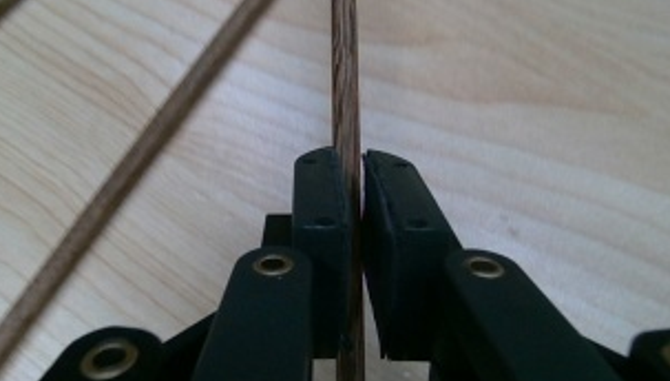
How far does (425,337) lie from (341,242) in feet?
0.07

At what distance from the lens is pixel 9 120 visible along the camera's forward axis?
141 mm

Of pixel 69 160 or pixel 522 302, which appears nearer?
pixel 522 302

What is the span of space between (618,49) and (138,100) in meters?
0.16

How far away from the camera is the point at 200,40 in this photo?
0.16m

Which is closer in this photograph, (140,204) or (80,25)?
(140,204)

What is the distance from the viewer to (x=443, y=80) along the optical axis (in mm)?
158

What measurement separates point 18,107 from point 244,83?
0.231 ft

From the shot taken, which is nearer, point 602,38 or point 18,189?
point 18,189

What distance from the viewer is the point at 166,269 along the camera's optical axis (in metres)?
0.13

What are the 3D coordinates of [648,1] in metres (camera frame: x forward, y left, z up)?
(0.177, -0.114, 0.069)

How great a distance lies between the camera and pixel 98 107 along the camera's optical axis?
0.476ft

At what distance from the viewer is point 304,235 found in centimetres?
7.8

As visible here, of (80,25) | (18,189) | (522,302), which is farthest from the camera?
(80,25)

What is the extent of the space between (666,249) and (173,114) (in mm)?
151

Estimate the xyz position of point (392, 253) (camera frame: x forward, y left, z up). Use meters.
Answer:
(0.079, -0.009, -0.010)

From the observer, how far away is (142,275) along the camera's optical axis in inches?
5.04

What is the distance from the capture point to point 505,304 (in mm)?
66

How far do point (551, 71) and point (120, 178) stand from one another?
0.14m

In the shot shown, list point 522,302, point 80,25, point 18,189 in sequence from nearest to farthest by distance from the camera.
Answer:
point 522,302 → point 18,189 → point 80,25

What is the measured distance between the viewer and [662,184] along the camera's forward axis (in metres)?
0.15

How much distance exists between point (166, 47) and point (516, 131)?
116mm

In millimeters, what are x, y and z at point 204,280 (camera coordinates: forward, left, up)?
(129, 35, -24)
